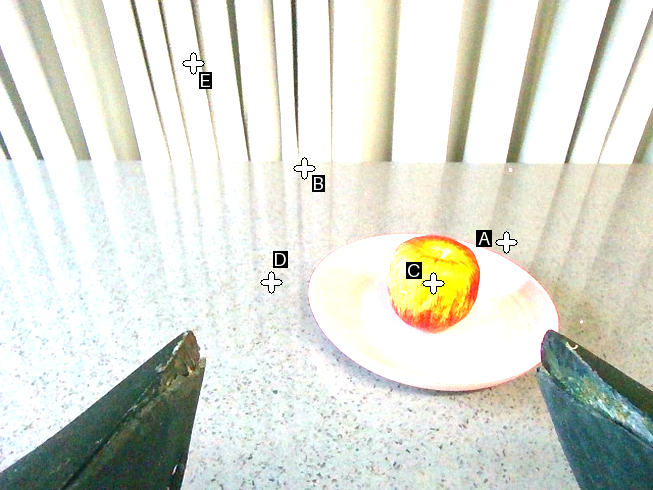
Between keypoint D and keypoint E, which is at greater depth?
keypoint E
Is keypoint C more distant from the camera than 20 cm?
Yes
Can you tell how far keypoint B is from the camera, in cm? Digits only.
69.2
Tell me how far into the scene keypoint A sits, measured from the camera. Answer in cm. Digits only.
47.0
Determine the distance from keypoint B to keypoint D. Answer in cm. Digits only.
34.4
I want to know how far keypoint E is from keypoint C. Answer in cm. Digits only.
54.3
